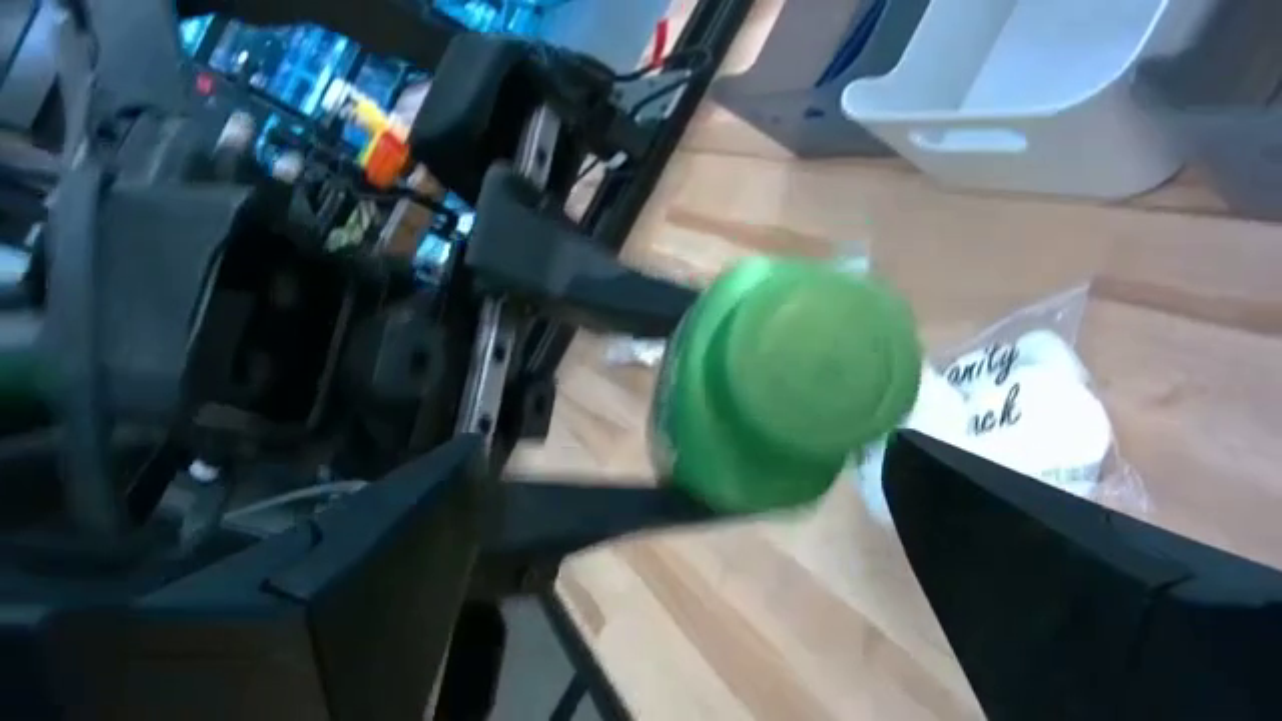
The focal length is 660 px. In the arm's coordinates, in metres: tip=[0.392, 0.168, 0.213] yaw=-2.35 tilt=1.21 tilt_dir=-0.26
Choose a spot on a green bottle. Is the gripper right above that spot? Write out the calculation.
Green bottle: pixel (790, 377)
Spot straight below the gripper: (1180, 635)
Offset right in the picture ≈ 0.033 m (measured parallel to the ground, though from here the point appears left of the landing spot)
Offset up in the picture ≈ -0.004 m
Picture right, in the arm's axes = (cos(yaw), sin(yaw)) = (cos(-2.35), sin(-2.35)) = (-0.703, -0.711)
Picture up, in the arm's axes = (-sin(yaw), cos(yaw)) = (0.711, -0.703)
Move = offset right × picture right + offset up × picture up = 0.033 × (-0.703, -0.711) + (-0.004) × (0.711, -0.703) = (-0.026, -0.021) m
Target = tip + move = (0.392, 0.168) + (-0.026, -0.021) = (0.366, 0.147) m
Distance to move = √((-0.026)² + (-0.021)²) = 0.033 m
Lined up (within 0.02 m)? 0.033 ≥ 0.02, so no
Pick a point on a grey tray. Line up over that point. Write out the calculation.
Grey tray: pixel (772, 97)
Spot straight below the gripper: (1180, 635)
Offset right in the picture ≈ -0.072 m
Offset up in the picture ≈ 0.316 m
Picture right, in the arm's axes = (cos(yaw), sin(yaw)) = (cos(-2.35), sin(-2.35)) = (-0.703, -0.711)
Picture up, in the arm's axes = (-sin(yaw), cos(yaw)) = (0.711, -0.703)
Move = offset right × picture right + offset up × picture up = -0.072 × (-0.703, -0.711) + 0.316 × (0.711, -0.703) = (0.275, -0.171) m
Target = tip + move = (0.392, 0.168) + (0.275, -0.171) = (0.667, -0.003) m
Distance to move = √(0.275² + (-0.171)²) = 0.324 m
Lined up before the move (within 0.02 m)? 0.324 ≥ 0.02, so no
